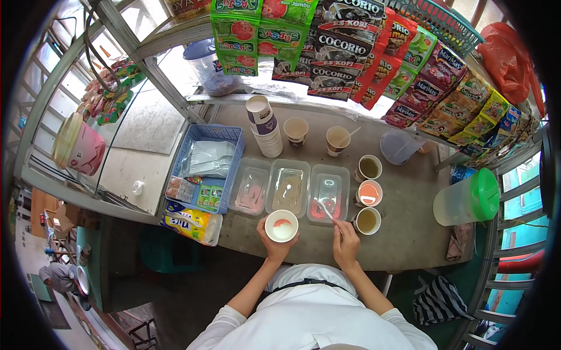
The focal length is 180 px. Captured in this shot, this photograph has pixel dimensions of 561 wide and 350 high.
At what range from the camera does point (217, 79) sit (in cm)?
46.9

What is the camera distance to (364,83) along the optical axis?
24.6 centimetres

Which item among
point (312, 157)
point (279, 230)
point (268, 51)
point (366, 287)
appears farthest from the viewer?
point (312, 157)

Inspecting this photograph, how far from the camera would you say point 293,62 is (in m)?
0.256

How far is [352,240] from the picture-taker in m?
0.382

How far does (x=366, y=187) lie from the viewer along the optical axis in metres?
0.590

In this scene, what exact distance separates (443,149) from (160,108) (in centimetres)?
129.1

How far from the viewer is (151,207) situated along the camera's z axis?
48.1cm

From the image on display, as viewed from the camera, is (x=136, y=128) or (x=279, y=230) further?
(x=136, y=128)

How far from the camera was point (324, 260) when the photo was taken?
0.479m

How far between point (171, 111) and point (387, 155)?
34.43 inches

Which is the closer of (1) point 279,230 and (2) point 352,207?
(1) point 279,230

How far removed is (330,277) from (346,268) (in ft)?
0.147

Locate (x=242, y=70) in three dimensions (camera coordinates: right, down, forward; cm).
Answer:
(-7.3, -19.5, 29.8)

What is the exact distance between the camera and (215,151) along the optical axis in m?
0.584

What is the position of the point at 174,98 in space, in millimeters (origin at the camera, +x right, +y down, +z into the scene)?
(-312, -217, 424)

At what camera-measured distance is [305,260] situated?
1.603ft

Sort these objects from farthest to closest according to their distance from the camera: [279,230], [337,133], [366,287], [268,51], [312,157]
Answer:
[312,157] > [337,133] > [279,230] > [366,287] > [268,51]

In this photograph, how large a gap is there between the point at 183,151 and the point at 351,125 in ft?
2.105

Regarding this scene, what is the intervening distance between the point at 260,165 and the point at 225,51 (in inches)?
16.41

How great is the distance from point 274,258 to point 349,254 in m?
0.185

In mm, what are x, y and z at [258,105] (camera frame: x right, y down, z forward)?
(-50, -153, 391)

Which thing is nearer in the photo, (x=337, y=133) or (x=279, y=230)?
(x=279, y=230)
